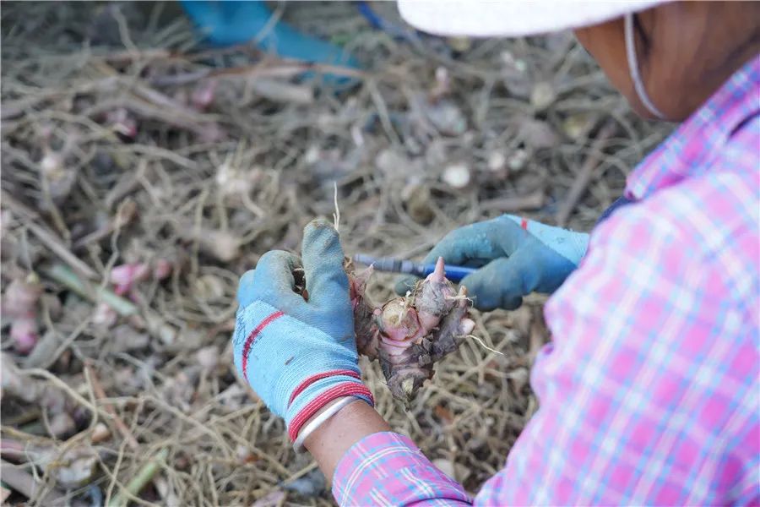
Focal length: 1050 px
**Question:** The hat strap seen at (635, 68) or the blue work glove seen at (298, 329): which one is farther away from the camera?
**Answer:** the blue work glove

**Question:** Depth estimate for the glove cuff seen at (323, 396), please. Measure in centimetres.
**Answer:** 82.0 centimetres

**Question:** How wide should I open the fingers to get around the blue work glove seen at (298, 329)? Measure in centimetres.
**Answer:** 9.8 centimetres

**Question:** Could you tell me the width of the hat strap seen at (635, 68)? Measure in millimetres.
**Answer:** 6 millimetres

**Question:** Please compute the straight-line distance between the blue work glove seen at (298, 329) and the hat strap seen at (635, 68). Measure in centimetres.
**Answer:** 34.7 centimetres

